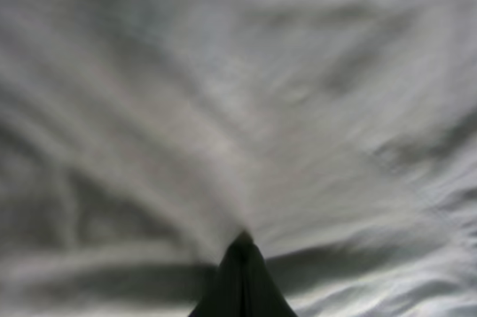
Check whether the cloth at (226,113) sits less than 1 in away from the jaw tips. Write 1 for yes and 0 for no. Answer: 0
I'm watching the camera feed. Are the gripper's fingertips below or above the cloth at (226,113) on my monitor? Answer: below
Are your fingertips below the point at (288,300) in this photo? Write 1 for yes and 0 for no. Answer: 0
